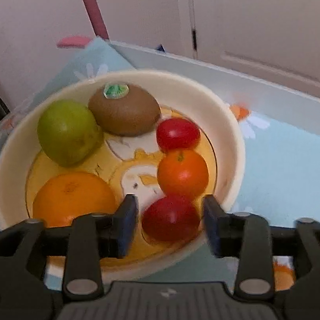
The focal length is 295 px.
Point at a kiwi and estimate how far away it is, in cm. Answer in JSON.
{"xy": [124, 110], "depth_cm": 24.3}
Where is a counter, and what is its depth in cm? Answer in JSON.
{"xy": [294, 173], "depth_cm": 22.1}
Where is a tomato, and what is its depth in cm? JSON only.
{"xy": [170, 223], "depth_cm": 14.2}
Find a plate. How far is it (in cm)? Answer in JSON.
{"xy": [237, 142], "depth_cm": 20.8}
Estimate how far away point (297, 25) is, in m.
1.009
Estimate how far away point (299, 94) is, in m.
0.231
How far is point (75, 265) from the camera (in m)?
0.065
